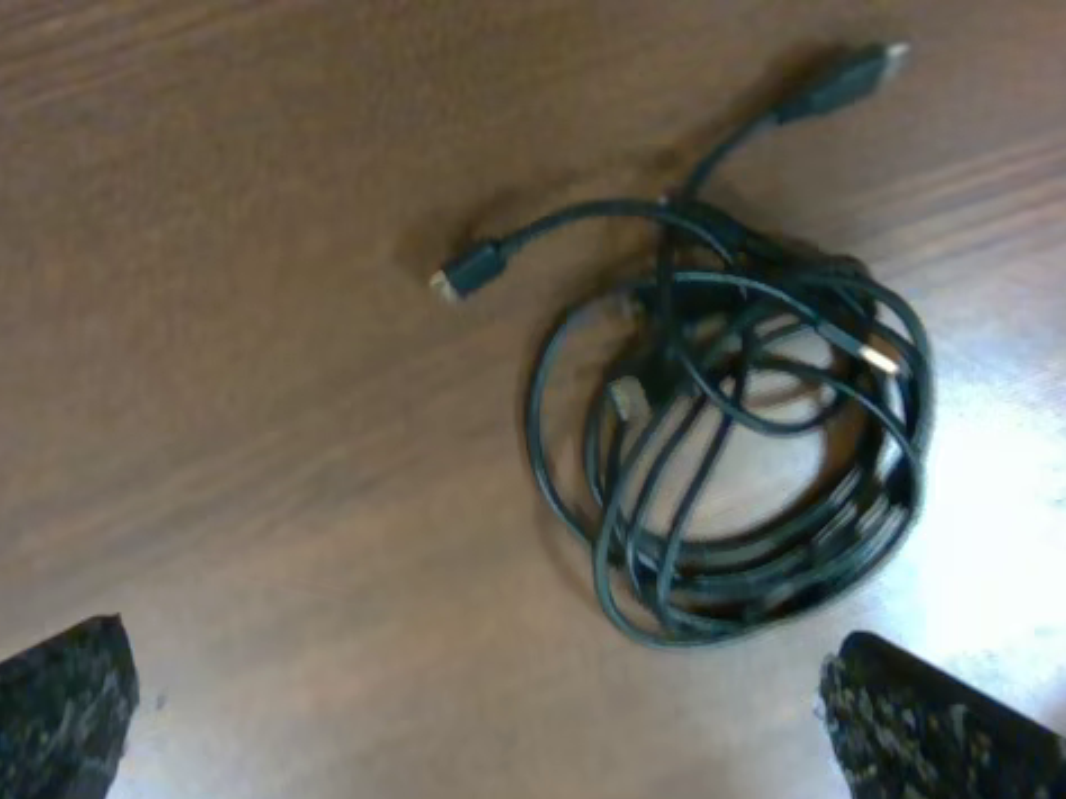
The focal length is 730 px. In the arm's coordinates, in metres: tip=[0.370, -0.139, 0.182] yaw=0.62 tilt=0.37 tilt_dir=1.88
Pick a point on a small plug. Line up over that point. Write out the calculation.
Small plug: at (866, 68)
Spot straight below the gripper: (437, 440)
Offset right in the picture ≈ 0.158 m
Offset up in the picture ≈ 0.143 m
Picture right, in the arm's axes = (cos(yaw), sin(yaw)) = (cos(0.62), sin(0.62)) = (0.814, 0.581)
Picture up, in the arm's axes = (-sin(yaw), cos(yaw)) = (-0.581, 0.814)
Move = offset right * picture right + offset up * picture up = 0.158 * (0.814, 0.581) + 0.143 * (-0.581, 0.814) = (0.046, 0.208) m
Target = tip + move = (0.370, -0.139) + (0.046, 0.208) = (0.416, 0.069) m
Length of the move = sqrt(0.046^2 + 0.208^2) = 0.213 m
Lined up already (within 0.02 m)? 0.213 >= 0.02, so no
